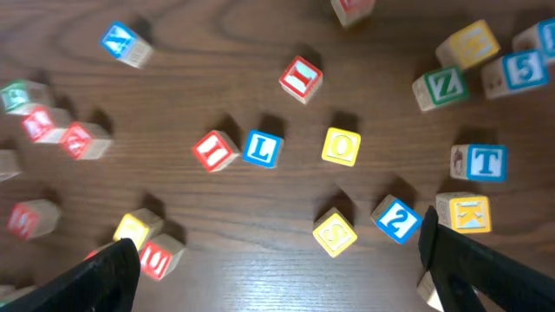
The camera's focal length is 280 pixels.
### Which piece, right or left, would the pale block at pixel x=141, y=224 land in if the picture were sliced top to bottom at a point between the green block at pixel x=446, y=83 and the pale block at pixel x=141, y=224?
Left

### Which would survive longer if the image were gradually cropped from the left: the yellow block at pixel x=342, y=144 or the pale block at pixel x=141, y=224?
The yellow block

### Suppose the green block at pixel x=446, y=83 is slid to the right in the camera's view while the gripper stays still. Relative to the gripper, is the green block at pixel x=446, y=83 moving toward it or away from it?
Away from it

